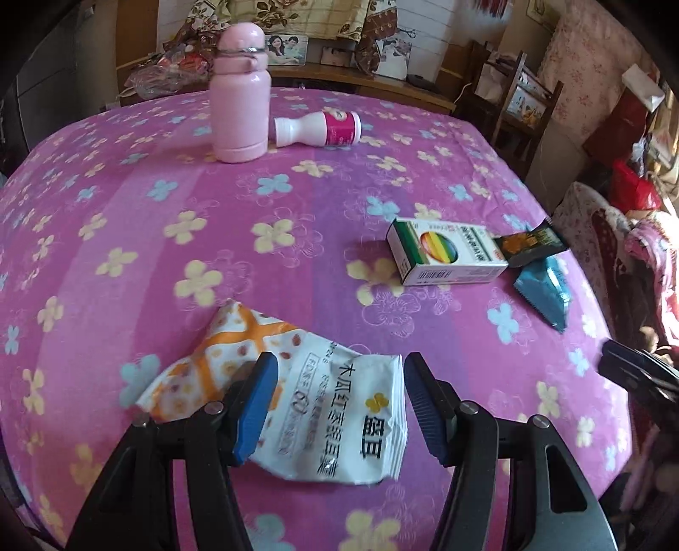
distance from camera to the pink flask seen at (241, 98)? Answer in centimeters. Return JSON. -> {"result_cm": 19.7}
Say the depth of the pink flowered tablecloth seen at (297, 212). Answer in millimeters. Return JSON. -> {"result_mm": 226}
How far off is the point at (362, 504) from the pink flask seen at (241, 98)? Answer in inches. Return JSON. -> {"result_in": 13.6}
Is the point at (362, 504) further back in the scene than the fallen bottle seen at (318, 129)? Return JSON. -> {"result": false}
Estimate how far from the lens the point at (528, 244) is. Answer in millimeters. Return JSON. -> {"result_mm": 217}
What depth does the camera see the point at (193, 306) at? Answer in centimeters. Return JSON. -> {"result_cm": 15.9}
